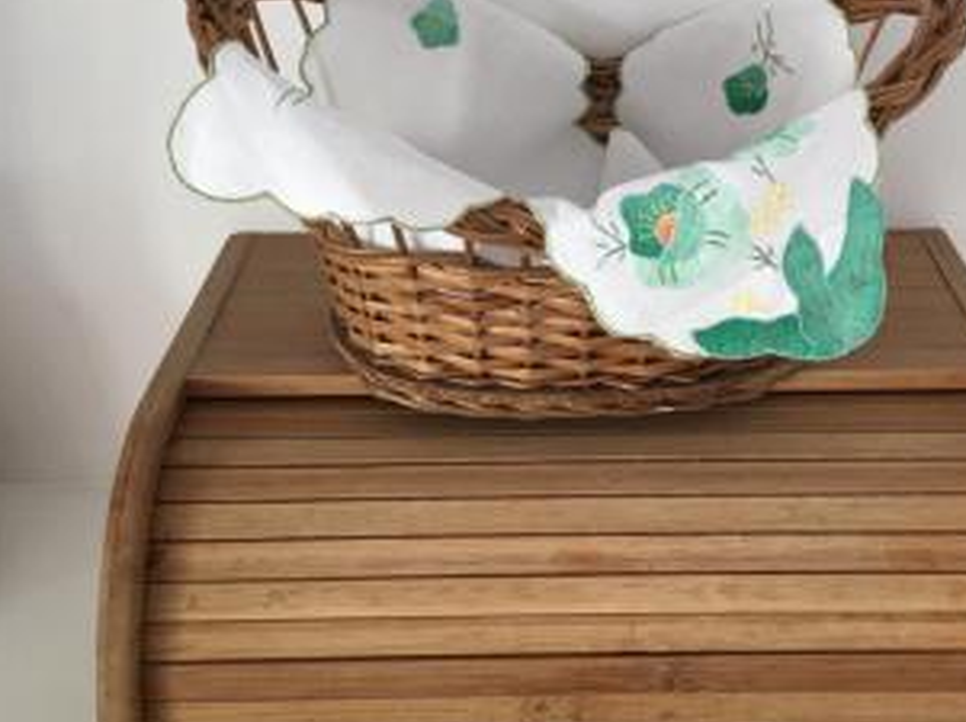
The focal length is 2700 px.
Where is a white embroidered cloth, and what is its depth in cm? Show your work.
Position in the image: (614, 216)
Opposite edges: (197, 88), (877, 210)
Size in pixels = √((877 − 197)² + (210 − 88)²) = 691 px
Actual size ≈ 27.9 cm
Distance from the camera = focal length × actual size ÷ size in pixels = 2700 × 27.9 ÷ 691 = 109.0 cm
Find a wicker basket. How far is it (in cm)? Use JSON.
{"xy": [518, 296], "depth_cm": 110.3}
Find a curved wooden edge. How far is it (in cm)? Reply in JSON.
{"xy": [129, 575], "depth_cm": 108.4}
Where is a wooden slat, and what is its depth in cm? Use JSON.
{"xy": [576, 633], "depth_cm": 108.6}
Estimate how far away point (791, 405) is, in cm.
117.8
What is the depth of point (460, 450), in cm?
114.4
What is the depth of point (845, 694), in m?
1.09
